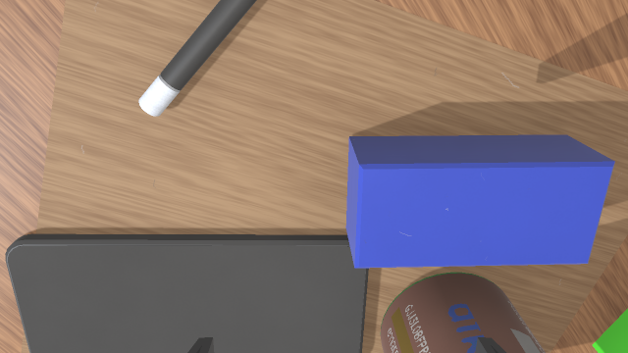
Q: How much should the hand move in the plane at right angles to the fingers to point right at the block at (473, 200), in cm?
A: 5.2 cm to the right, then 0.7 cm up.
Q: Say whether the arm needs to shift left or right to align with the phone at (189, 292).
A: Left.
Q: How much further along its pointing direction must the tool tip go to reach the level of the phone at (189, 292), in cm?
A: Approx. 9.6 cm.
